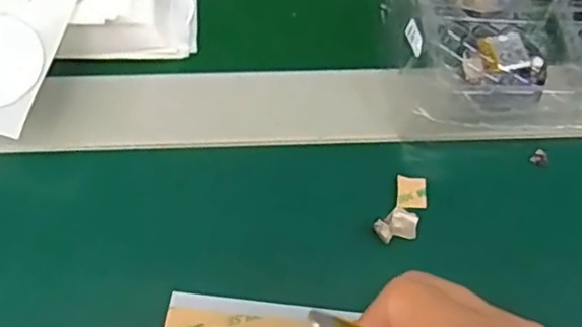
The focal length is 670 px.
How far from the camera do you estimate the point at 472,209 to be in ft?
1.109

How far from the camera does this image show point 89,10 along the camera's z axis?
315 millimetres

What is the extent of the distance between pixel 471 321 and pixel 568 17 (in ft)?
0.660

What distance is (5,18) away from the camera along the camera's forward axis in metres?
0.315

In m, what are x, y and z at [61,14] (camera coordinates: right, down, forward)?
(-0.097, -0.063, 0.311)

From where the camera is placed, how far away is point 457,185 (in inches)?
13.35

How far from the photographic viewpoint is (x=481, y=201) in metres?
0.337

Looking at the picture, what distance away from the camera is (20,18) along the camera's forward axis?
31.4 centimetres

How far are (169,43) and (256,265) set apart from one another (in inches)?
4.72

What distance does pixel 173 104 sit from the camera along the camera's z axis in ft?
1.096

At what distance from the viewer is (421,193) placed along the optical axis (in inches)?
12.19

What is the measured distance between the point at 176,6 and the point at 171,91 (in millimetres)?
51

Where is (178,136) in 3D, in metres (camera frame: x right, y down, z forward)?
(-0.052, -0.012, 0.328)

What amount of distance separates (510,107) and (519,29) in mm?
43

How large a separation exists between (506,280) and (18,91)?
0.243m

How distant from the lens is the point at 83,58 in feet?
1.141

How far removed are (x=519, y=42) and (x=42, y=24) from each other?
22.0 centimetres

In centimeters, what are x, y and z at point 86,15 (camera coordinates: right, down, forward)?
(-8.8, -6.3, 31.5)
